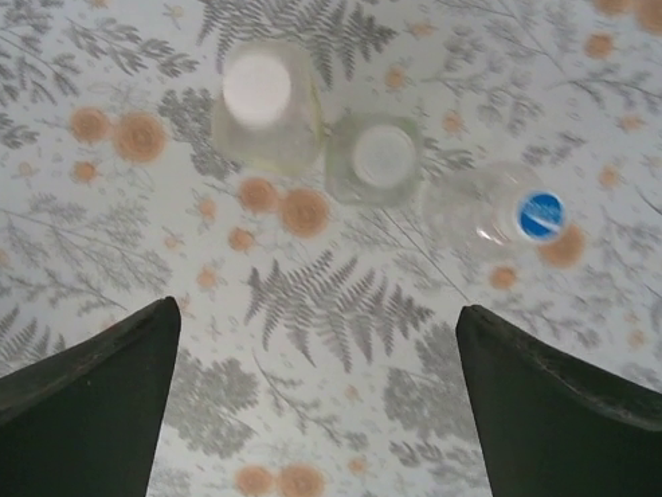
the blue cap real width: 2.5cm
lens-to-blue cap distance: 27.6cm
